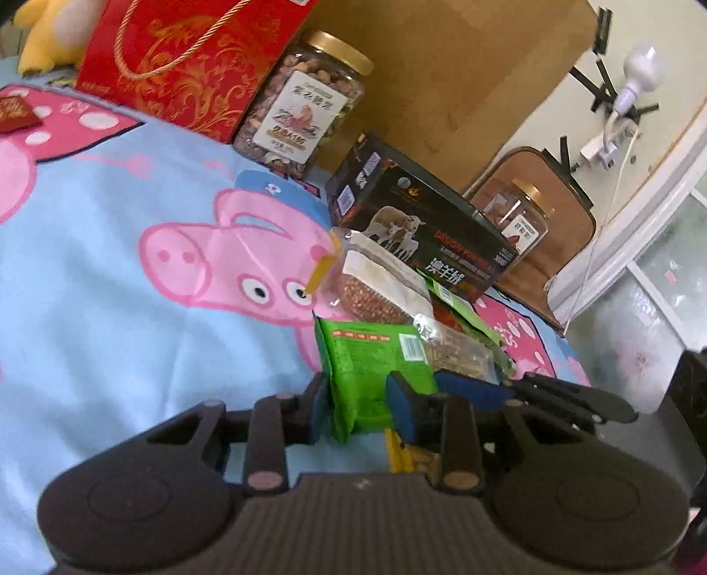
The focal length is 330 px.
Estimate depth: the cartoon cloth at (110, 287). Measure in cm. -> Estimated at 12.3cm.
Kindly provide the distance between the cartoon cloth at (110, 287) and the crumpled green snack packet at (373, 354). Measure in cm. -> 13.5cm or so.
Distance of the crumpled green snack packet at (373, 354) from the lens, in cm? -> Roughly 16.8cm.
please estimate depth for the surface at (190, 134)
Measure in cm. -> Roughly 27.3cm.
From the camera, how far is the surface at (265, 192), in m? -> Estimated at 0.272m.
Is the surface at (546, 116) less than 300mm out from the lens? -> No
